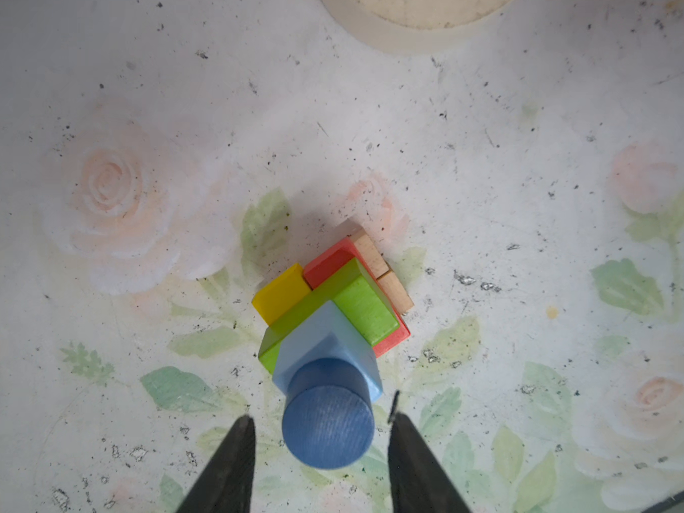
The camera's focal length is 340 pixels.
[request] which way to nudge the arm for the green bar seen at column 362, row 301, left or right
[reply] right
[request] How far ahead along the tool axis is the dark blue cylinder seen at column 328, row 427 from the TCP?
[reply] 0.012 m
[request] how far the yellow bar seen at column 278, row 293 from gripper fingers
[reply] 0.093 m
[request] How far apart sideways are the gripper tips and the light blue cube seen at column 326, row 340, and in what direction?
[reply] 0.002 m right
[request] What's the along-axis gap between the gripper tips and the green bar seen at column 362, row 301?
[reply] 0.062 m
